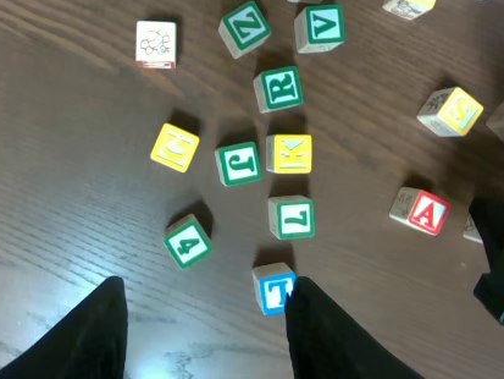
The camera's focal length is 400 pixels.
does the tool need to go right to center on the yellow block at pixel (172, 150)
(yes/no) no
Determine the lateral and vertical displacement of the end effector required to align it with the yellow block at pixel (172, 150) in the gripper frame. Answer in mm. left: 24 mm, down: 57 mm
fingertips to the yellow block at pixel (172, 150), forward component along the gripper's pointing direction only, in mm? 207 mm
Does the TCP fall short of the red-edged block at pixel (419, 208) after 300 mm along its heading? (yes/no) no
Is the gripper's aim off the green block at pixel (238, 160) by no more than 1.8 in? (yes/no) no
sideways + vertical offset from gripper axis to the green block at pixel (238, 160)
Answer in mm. right: 27 mm, down: 65 mm
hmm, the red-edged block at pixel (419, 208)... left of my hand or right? right
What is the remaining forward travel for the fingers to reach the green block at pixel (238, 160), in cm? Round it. 21 cm
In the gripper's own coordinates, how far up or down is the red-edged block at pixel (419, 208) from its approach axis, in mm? down: 105 mm
